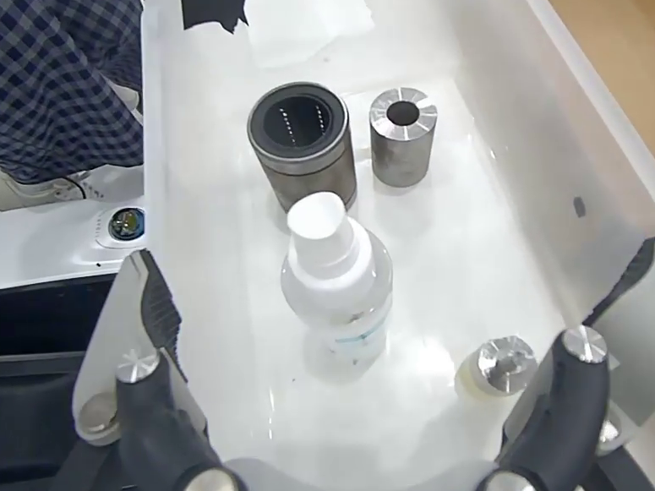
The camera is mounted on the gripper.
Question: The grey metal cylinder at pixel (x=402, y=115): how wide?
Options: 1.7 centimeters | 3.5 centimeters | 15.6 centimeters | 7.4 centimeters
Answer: 3.5 centimeters

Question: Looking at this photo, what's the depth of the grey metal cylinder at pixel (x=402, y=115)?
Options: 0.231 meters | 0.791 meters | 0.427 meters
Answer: 0.231 meters

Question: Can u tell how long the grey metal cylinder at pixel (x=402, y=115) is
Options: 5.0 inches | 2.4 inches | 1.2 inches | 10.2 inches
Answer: 2.4 inches

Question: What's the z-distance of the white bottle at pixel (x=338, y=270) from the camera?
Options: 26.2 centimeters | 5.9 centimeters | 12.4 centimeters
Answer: 12.4 centimeters

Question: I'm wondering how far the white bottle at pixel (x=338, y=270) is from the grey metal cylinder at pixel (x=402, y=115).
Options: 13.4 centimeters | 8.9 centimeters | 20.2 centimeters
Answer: 13.4 centimeters

